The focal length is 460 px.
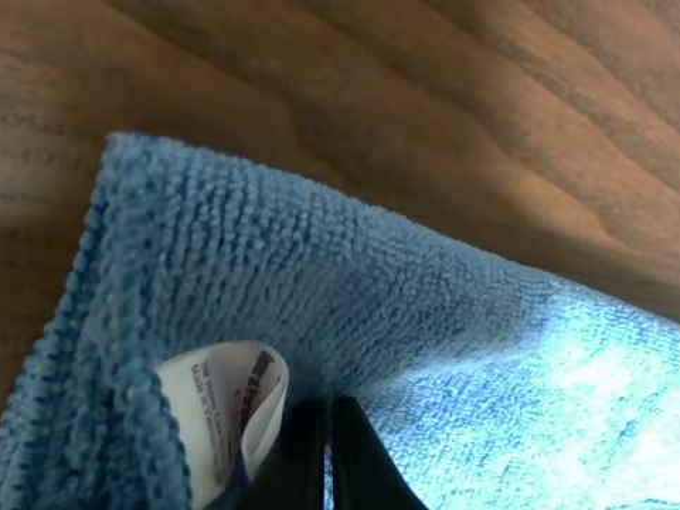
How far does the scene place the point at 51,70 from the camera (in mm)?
63

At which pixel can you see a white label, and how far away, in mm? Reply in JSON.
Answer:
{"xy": [237, 404], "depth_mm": 74}

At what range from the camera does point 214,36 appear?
0.072 meters

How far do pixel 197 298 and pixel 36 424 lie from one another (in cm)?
2.8

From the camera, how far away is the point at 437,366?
3.96 inches

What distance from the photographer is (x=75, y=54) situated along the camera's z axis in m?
0.064

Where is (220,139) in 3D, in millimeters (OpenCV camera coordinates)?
(-20, -19, 77)

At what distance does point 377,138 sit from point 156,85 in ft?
0.136

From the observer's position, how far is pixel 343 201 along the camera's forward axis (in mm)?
78

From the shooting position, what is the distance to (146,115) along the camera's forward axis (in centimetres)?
7.0

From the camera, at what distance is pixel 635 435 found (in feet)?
0.482

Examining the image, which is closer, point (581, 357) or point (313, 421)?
point (313, 421)

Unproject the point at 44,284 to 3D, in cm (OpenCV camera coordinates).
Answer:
(-4.6, 0.5, 7.0)

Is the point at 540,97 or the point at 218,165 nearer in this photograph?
the point at 218,165

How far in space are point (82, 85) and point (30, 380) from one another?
4.3 cm

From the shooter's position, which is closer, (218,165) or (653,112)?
(218,165)

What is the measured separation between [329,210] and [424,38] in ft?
0.136

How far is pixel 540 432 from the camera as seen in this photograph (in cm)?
12.6
